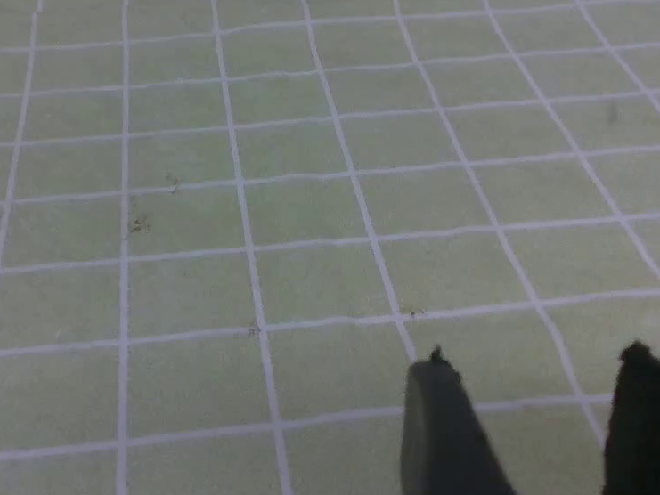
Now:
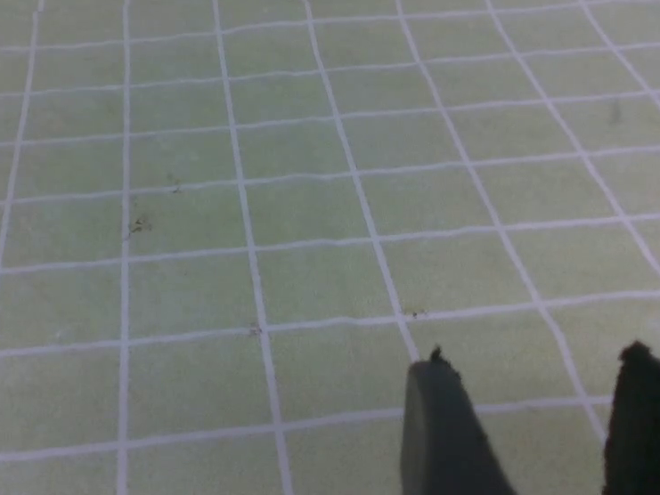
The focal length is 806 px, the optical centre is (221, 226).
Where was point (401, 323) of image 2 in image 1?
[399, 322]
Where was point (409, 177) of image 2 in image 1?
[407, 177]
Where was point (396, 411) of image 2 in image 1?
[396, 410]
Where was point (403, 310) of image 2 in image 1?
[401, 309]
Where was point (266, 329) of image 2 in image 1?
[265, 329]
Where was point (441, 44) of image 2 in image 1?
[439, 45]
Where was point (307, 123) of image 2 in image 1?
[306, 123]
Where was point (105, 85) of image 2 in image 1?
[104, 86]
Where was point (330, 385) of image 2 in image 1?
[329, 383]
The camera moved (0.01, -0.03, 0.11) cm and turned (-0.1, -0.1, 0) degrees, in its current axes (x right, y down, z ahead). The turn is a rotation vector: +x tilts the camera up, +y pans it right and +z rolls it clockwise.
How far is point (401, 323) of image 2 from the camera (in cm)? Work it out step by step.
Match in image 1: (399, 322)
Lens distortion: small
Without the rotation = (399, 322) rotated by (0.1, 0.1, 0) degrees = (400, 321)
Parallax in y = 321 - 323 = -2 px, too small to triangulate
Depth: about 27.5 cm
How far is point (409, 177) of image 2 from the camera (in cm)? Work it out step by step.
Match in image 1: (407, 177)
Lens distortion: small
Without the rotation = (407, 177) rotated by (0.1, 0.1, 0) degrees = (409, 176)
Parallax in y = 176 - 177 = -1 px, too small to triangulate
Depth: about 33.0 cm
